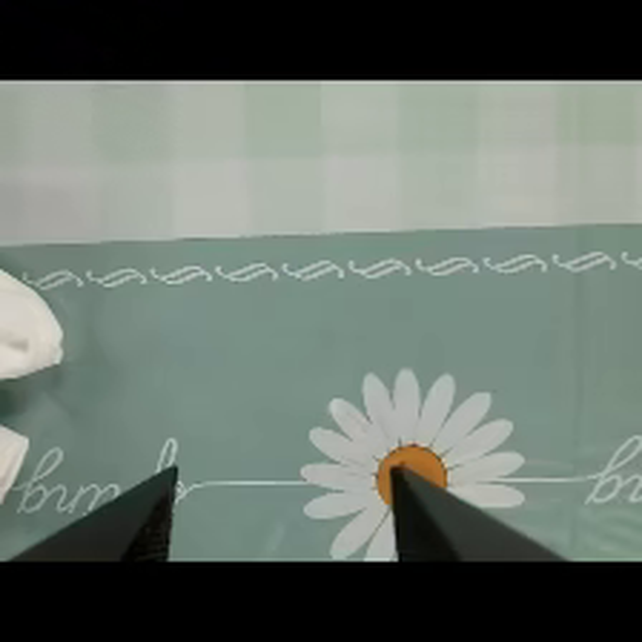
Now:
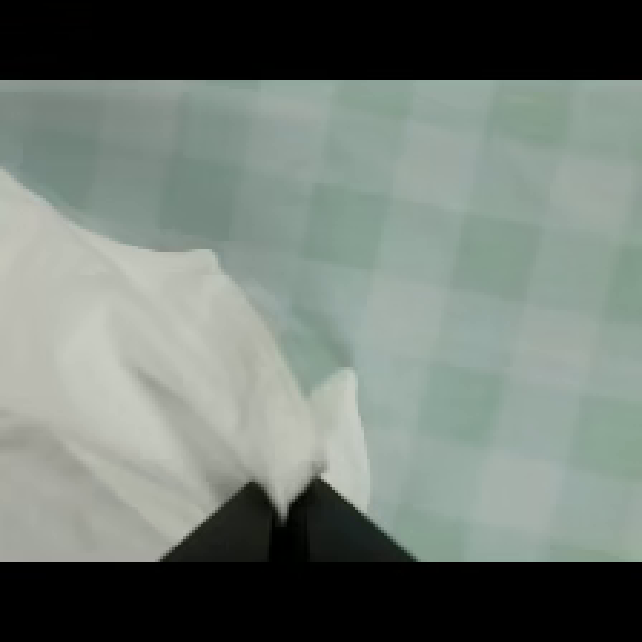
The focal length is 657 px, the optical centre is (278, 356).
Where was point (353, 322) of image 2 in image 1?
out of view
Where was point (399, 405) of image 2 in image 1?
out of view
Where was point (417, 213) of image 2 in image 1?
out of view
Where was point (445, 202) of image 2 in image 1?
out of view
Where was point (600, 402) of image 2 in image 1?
out of view
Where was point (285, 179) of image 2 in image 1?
out of view
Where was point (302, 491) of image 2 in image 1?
on the gripper
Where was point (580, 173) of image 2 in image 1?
out of view
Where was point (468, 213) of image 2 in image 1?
out of view
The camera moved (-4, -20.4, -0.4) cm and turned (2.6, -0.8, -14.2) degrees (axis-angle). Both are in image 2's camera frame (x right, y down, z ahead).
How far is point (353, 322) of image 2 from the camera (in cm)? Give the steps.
In image 1: out of view, so can't triangulate
Estimated depth ≈ 34.2 cm
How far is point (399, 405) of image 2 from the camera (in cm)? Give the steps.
In image 1: out of view, so can't triangulate
Estimated depth ≈ 34.3 cm
